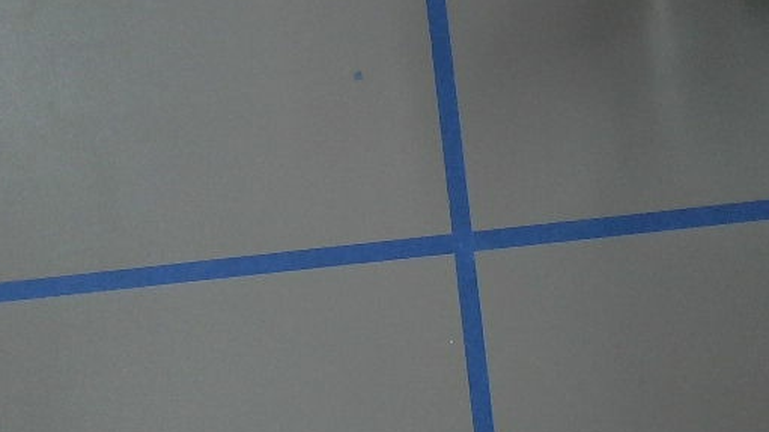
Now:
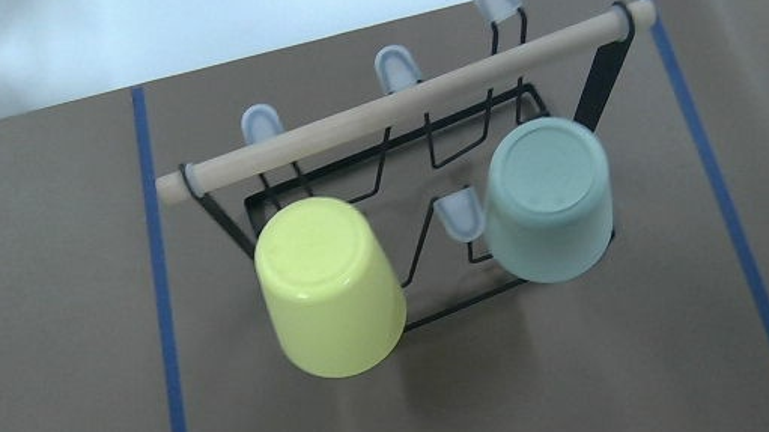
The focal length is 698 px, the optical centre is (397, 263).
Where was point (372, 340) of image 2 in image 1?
out of view
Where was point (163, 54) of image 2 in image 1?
out of view
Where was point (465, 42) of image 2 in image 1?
out of view
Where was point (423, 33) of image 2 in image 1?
out of view
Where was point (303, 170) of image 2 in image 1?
out of view
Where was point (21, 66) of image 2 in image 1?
out of view
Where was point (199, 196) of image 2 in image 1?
out of view
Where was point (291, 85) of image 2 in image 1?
out of view
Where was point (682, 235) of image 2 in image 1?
out of view
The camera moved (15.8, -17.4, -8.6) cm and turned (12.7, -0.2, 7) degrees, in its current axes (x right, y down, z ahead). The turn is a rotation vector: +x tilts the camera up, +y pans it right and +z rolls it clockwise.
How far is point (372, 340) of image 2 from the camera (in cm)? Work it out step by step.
Match in image 1: out of view, so can't triangulate
Depth by eye ≈ 37.3 cm
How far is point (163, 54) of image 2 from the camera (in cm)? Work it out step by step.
Match in image 1: out of view, so can't triangulate
Depth by eye ≈ 67.8 cm
